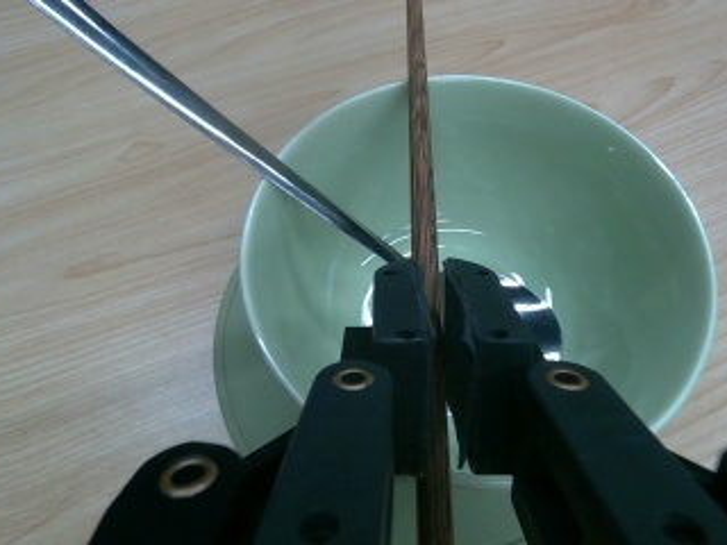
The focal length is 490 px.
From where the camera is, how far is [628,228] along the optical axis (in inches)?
5.74

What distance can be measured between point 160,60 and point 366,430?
0.902 feet

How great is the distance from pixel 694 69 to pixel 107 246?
0.307 metres

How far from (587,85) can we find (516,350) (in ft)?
0.750

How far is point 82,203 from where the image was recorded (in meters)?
0.225

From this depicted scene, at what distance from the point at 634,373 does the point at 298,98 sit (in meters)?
0.202

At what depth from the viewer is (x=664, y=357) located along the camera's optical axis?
0.390ft

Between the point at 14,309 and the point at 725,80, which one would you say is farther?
the point at 725,80

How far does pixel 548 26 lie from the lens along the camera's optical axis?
10.97 inches

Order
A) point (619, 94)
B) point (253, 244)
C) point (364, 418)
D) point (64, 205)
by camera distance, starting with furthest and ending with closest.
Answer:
1. point (619, 94)
2. point (64, 205)
3. point (253, 244)
4. point (364, 418)

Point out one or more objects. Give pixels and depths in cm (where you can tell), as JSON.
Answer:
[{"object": "brown wooden chopstick", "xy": [421, 146]}, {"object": "bowl", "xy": [603, 214], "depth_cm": 15.3}]

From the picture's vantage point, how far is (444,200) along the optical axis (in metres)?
0.181

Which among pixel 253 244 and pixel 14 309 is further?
pixel 14 309

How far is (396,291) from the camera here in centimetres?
9.2

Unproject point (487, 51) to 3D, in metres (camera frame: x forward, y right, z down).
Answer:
(0.270, 0.069, -0.123)

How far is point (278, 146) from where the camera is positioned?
239 mm

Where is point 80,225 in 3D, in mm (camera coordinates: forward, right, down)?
(219, -123, -20)

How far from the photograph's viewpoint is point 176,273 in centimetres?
20.5
